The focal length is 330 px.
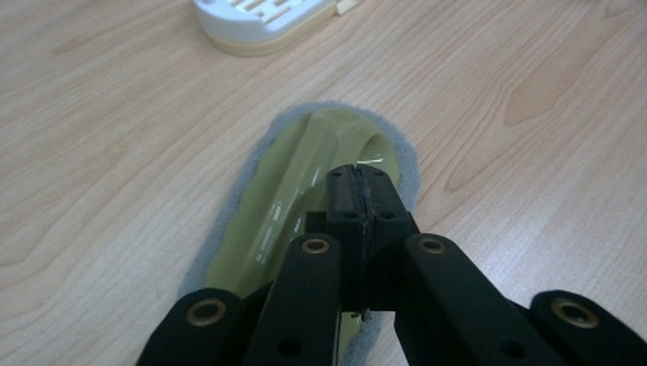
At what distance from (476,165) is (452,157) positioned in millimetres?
13

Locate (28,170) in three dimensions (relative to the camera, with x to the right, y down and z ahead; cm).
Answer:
(-15.6, -0.7, 17.3)

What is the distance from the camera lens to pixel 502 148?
0.183 meters

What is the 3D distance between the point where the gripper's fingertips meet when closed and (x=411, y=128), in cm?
9.1

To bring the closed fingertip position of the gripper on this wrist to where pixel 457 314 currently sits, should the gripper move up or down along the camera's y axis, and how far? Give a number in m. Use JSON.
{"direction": "down", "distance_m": 0.020}

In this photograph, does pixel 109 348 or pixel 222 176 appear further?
pixel 222 176

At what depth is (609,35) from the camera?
0.221 metres

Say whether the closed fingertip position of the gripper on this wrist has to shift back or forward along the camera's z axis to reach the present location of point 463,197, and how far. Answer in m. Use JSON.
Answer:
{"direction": "forward", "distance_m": 0.059}

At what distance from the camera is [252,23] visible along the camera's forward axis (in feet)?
0.604

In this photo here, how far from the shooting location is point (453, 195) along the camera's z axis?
17.1cm

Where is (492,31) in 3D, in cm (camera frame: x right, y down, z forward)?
(11.3, -10.2, 22.0)

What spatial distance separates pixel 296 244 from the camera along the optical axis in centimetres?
7.5

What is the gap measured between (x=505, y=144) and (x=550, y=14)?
118 mm

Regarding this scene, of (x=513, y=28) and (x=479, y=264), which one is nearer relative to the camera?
(x=479, y=264)

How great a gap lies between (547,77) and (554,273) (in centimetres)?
12.3

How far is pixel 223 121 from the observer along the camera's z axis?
7.38 inches

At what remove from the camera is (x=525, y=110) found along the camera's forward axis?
0.194m

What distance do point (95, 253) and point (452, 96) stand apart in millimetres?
208

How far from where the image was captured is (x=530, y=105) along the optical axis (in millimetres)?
195

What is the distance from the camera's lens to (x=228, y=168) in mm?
176

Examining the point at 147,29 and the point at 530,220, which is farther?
the point at 147,29

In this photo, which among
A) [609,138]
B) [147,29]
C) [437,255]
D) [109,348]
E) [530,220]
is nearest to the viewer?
[437,255]

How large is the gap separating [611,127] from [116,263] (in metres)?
0.275

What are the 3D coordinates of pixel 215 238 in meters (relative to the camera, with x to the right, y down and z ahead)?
(-0.052, 0.027, 0.160)

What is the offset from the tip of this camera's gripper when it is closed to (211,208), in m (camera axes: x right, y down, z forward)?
(-0.066, 0.011, 0.055)

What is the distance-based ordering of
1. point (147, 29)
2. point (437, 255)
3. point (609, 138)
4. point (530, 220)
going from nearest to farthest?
point (437, 255) → point (530, 220) → point (609, 138) → point (147, 29)

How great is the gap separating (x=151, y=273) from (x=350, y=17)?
0.195 metres
